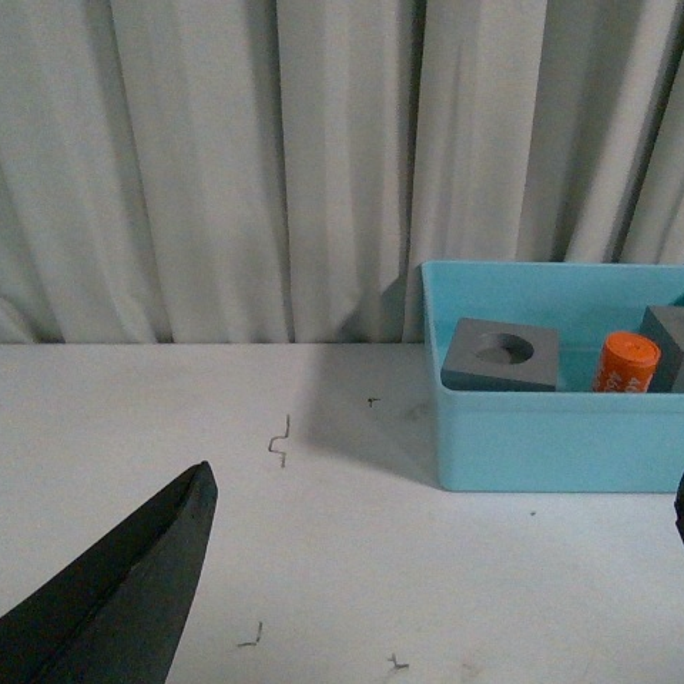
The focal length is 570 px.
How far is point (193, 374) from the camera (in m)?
0.587
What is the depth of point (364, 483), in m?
0.460
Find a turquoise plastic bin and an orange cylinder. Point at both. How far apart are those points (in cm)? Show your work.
Turquoise plastic bin: pixel (572, 438), depth ≈ 41.7 cm
Orange cylinder: pixel (629, 359), depth ≈ 44.3 cm
Offset across the image ≈ 7.8 cm
Depth offset = 44.3 - 41.7 = 2.6 cm
Straight-line distance = √(offset across the image² + depth offset²) = √(7.8² + 2.6²) = 8.2 cm
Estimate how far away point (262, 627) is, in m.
0.354
